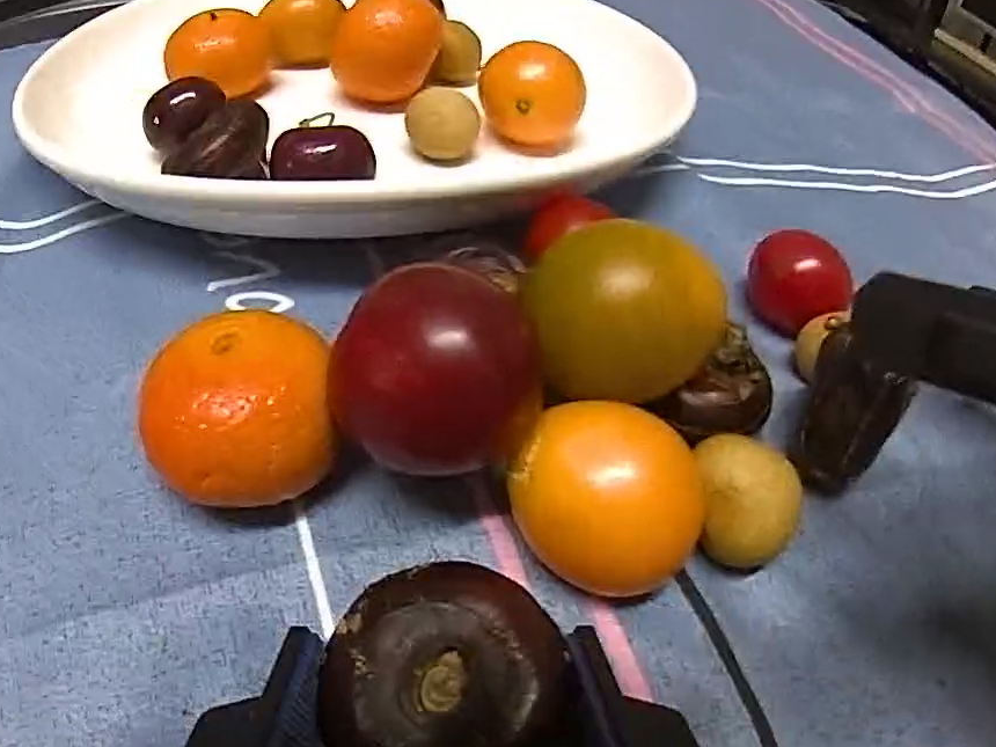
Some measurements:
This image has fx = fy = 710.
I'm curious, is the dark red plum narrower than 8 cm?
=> Yes
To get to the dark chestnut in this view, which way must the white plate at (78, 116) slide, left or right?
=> Right
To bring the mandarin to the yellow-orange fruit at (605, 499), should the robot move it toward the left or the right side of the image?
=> Right
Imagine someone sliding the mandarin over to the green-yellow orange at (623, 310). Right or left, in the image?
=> Right
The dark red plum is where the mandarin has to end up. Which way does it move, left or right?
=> Right
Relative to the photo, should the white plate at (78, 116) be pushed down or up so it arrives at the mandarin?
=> Down
